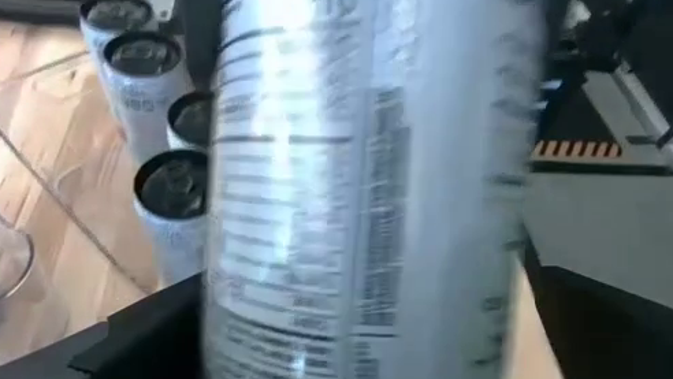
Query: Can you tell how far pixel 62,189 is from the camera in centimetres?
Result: 43.9
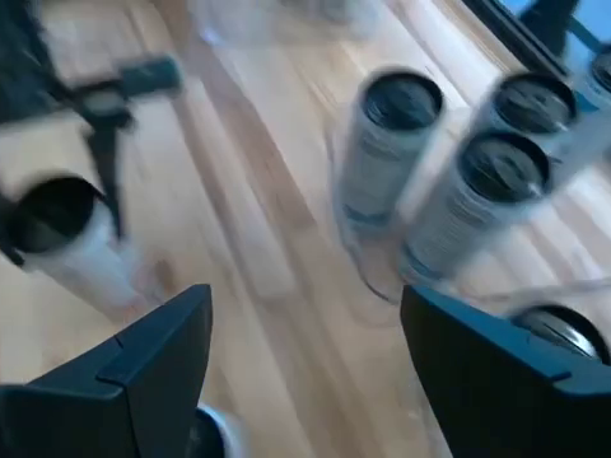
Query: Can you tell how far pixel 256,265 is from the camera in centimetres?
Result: 38.4
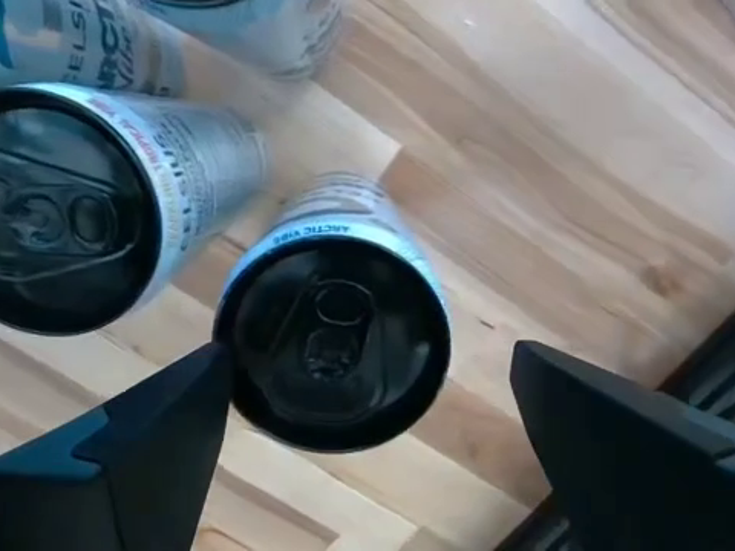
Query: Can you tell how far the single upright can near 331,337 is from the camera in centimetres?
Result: 11.4
